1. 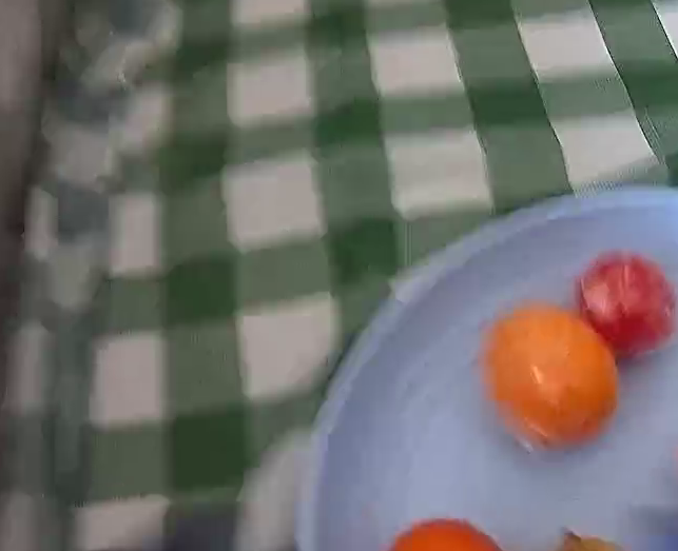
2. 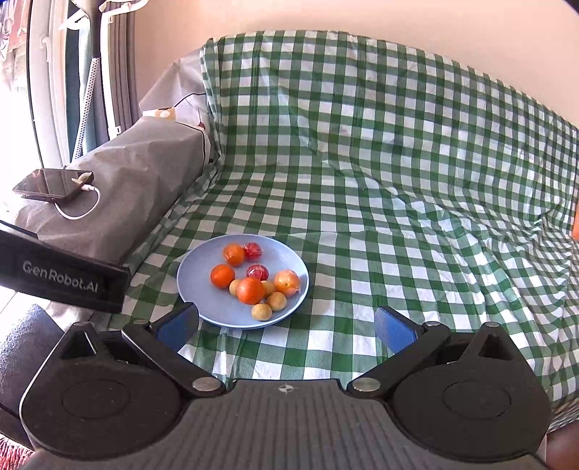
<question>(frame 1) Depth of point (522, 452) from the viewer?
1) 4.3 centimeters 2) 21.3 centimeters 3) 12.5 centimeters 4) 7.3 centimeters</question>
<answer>2</answer>
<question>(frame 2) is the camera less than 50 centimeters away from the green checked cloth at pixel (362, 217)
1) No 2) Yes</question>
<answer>1</answer>
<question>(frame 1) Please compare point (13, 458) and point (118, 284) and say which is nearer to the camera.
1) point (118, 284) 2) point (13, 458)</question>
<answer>2</answer>
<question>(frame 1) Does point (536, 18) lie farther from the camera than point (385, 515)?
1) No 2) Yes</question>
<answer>2</answer>
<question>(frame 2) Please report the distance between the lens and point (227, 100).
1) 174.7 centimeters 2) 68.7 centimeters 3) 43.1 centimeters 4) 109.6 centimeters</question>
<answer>2</answer>
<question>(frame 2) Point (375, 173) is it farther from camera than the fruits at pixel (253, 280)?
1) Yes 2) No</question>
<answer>1</answer>
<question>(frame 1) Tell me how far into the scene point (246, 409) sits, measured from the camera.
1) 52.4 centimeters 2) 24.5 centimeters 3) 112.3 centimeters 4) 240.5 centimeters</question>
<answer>2</answer>
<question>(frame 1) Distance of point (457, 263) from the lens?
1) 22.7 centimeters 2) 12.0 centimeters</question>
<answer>1</answer>
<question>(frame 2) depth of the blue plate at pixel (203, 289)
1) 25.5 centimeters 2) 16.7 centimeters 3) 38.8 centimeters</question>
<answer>3</answer>
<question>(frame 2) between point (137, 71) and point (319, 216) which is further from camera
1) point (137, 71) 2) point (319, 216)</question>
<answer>1</answer>
